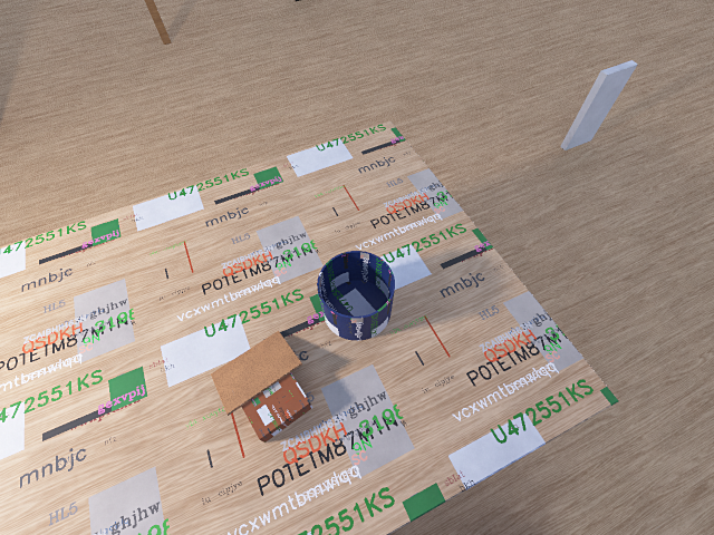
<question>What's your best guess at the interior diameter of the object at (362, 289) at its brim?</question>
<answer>Roughly 11.9 centimetres.</answer>
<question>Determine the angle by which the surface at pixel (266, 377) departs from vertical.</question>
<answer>Roughly 67 degrees.</answer>
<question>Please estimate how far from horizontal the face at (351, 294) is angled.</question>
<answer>Roughly 0 degrees.</answer>
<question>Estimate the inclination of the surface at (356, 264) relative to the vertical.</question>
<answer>Roughly 1 degree.</answer>
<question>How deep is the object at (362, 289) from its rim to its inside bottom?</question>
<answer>Roughly 9.2 centimetres.</answer>
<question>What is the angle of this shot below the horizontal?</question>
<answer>Roughly 58 degrees.</answer>
